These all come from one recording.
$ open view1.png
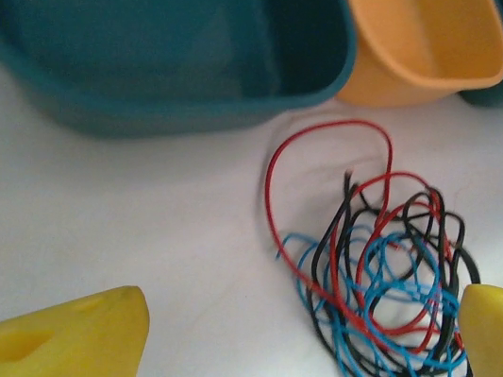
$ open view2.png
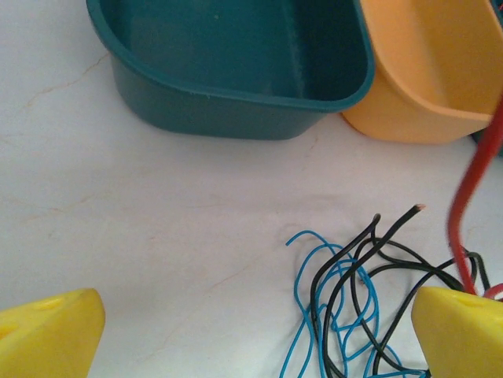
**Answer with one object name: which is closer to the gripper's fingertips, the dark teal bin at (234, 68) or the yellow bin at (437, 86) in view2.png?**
the dark teal bin

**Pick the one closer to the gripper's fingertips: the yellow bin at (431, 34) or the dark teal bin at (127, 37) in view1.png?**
the dark teal bin

